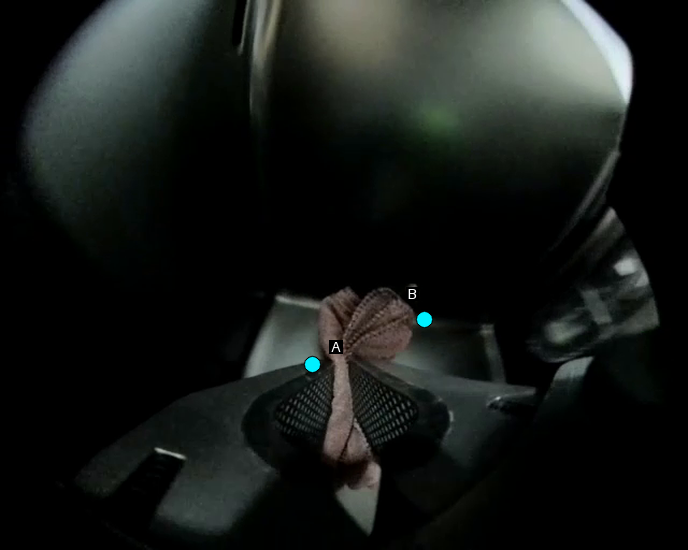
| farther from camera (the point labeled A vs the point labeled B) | point labeled B |
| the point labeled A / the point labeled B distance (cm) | 14.7 |
